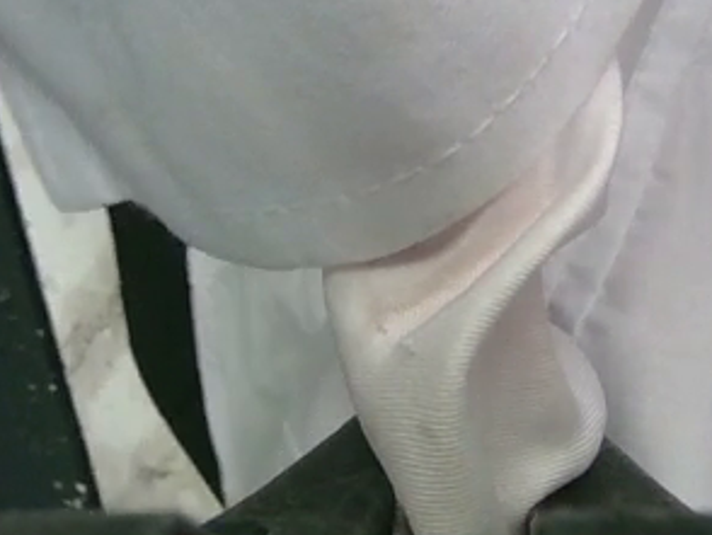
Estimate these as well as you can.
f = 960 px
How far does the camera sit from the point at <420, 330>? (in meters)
approx. 0.078 meters
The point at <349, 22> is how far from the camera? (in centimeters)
approx. 7.2 centimeters
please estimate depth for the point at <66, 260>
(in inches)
approx. 17.2 inches
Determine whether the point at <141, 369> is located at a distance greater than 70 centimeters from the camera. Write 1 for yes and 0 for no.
0
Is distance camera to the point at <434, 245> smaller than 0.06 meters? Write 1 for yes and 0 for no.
0
